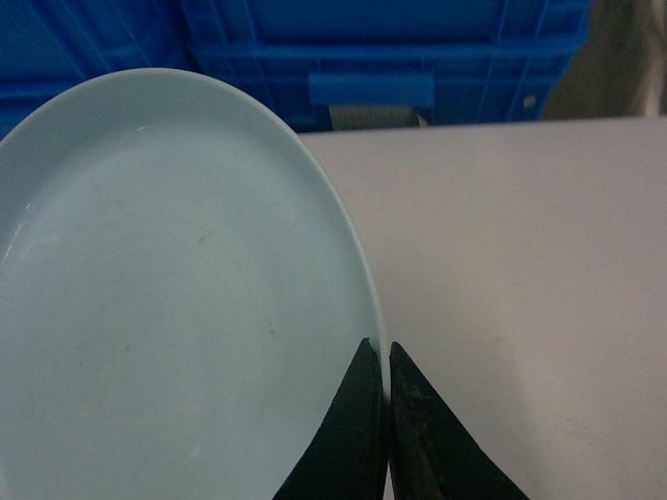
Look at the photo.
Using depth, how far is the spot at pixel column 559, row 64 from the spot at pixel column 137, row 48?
32.9 centimetres
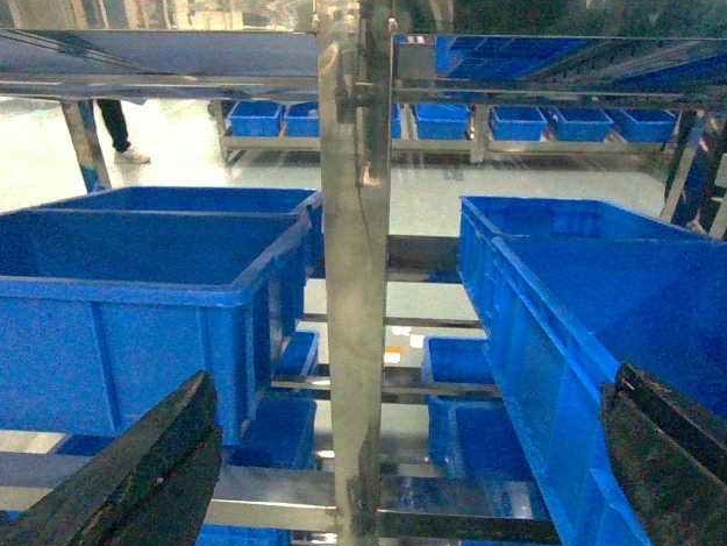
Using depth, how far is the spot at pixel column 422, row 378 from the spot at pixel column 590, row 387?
84.7 centimetres
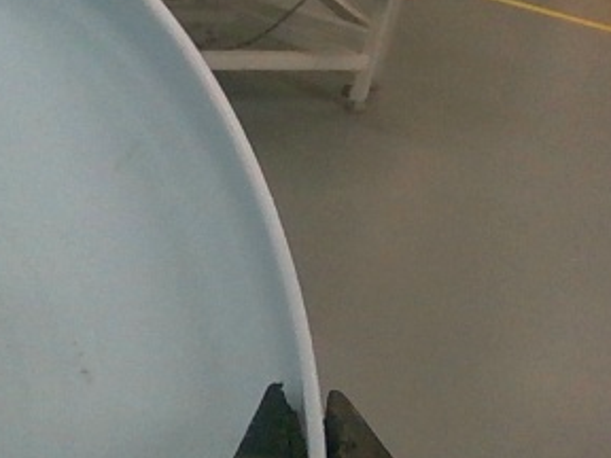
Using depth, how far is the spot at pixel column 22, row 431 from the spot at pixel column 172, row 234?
3.7 centimetres
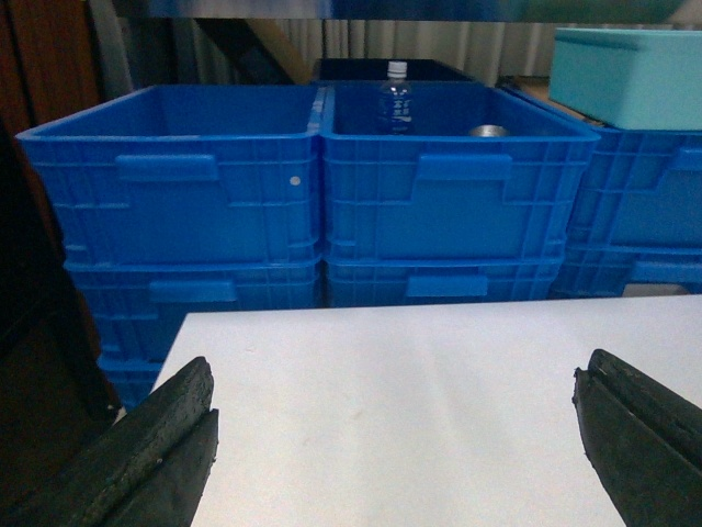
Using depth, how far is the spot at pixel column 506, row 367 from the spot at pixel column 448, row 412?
9.5 centimetres
